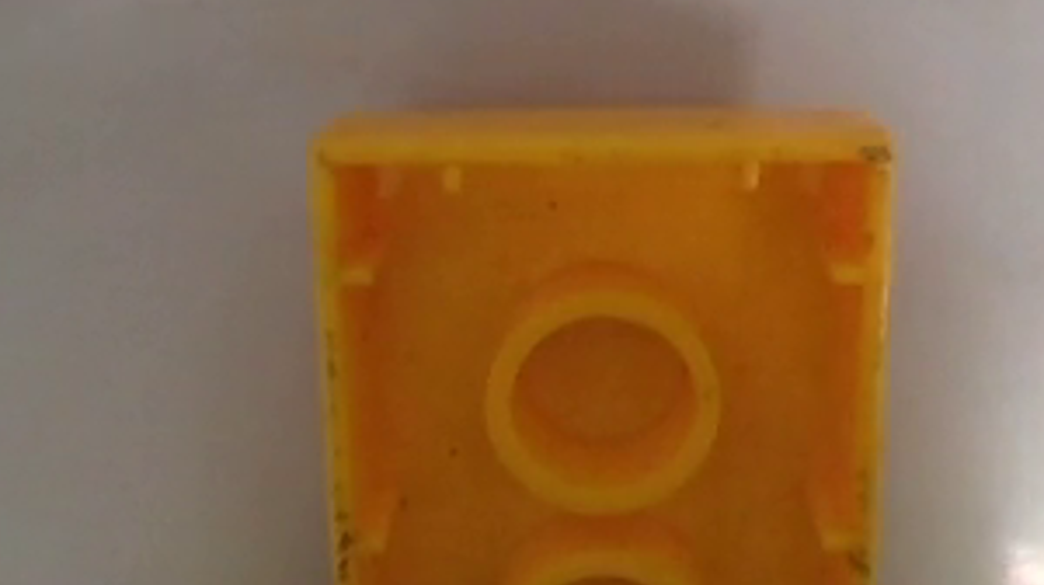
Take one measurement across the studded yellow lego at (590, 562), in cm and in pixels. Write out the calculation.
Real size ≈ 3.0 cm
Edge pixels: (339, 562), (871, 562)
Size in pixels = 871 - 339 = 532 px
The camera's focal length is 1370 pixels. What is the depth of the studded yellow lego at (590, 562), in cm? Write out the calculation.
Distance = focal length · real size / size in pixels = 1370 · 3.0 / 532 = 7.7 cm
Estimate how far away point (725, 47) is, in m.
0.09
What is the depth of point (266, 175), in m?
0.09
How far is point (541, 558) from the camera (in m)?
0.08
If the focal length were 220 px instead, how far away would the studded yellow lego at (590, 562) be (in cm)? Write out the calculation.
Distance = focal length · real size / size in pixels = 220 · 3.0 / 532 = 1.2 cm
